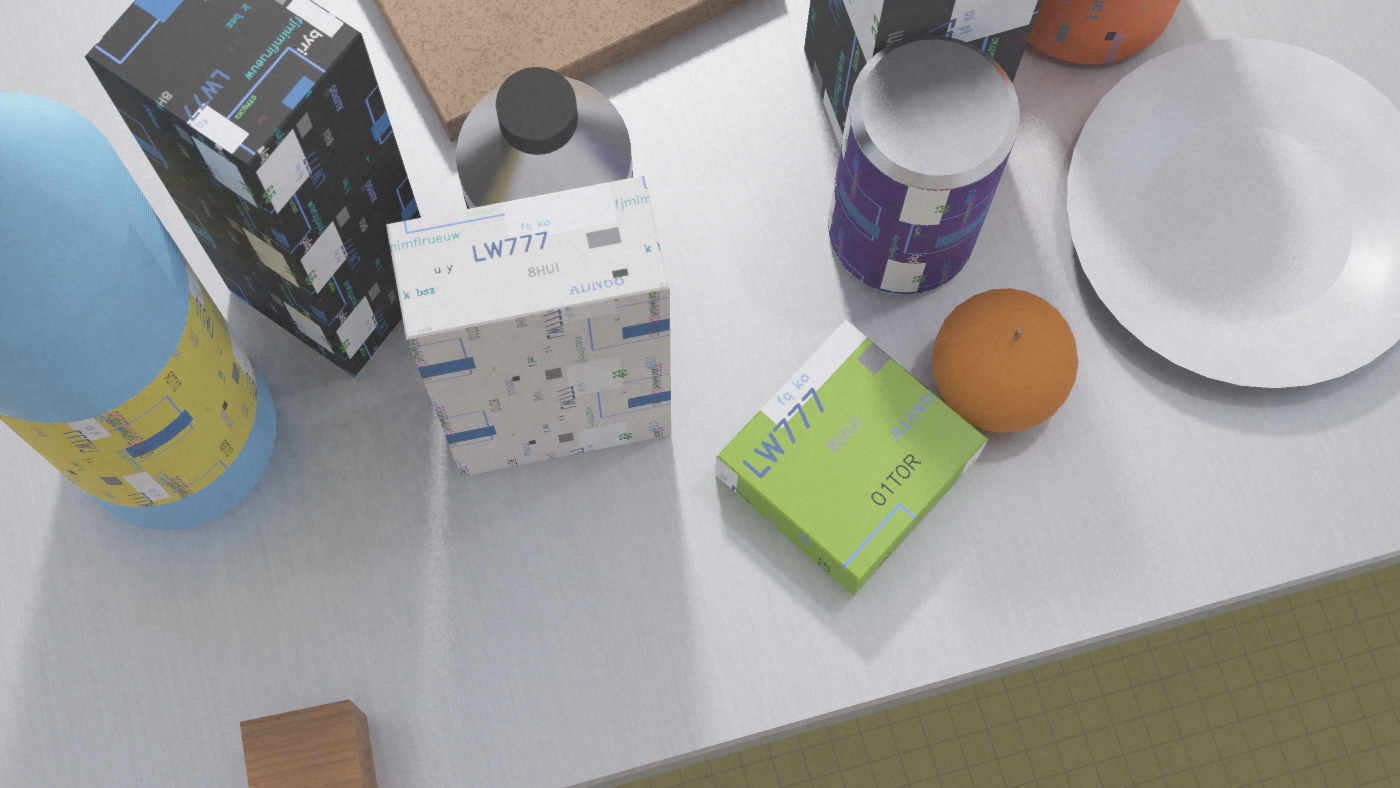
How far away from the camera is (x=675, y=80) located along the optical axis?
882mm

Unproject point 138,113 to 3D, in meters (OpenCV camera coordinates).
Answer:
(-0.192, -0.096, 0.661)

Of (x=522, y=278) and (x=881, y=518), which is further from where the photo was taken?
(x=881, y=518)

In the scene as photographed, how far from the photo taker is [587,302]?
2.165 ft

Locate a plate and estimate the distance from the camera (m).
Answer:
(1244, 212), 0.861 m

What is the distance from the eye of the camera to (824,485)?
0.794 metres

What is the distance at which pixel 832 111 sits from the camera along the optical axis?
0.866 m

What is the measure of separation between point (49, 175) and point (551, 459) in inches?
11.63

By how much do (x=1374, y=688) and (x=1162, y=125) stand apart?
0.953m

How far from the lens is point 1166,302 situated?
2.762ft

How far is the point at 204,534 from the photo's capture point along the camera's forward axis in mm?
815

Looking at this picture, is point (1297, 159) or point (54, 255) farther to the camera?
point (1297, 159)

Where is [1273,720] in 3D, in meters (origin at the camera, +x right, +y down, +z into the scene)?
(0.491, 0.279, 1.653)

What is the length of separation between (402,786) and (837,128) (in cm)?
34.3

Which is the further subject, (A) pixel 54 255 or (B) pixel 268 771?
(B) pixel 268 771

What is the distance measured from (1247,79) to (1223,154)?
36 millimetres

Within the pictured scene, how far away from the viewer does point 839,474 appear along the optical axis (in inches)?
31.32

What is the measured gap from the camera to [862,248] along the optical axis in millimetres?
816
